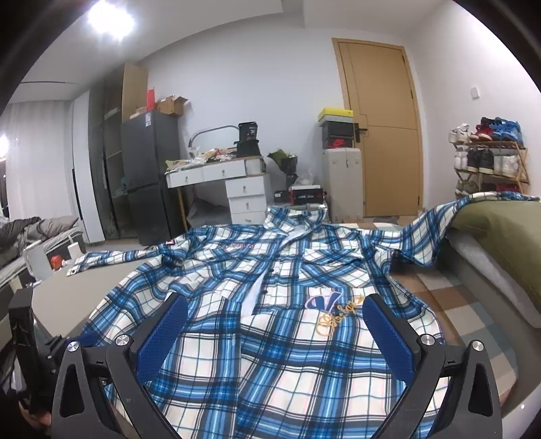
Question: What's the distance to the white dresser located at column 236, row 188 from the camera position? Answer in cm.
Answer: 166.2 centimeters.

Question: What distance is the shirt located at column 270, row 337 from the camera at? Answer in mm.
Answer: 237 millimeters.

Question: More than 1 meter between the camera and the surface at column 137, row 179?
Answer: Yes.

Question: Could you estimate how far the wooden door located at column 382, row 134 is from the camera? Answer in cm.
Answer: 179.6 centimeters.

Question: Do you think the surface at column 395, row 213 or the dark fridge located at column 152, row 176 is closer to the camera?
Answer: The dark fridge located at column 152, row 176.

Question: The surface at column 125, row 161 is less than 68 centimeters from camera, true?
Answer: No.

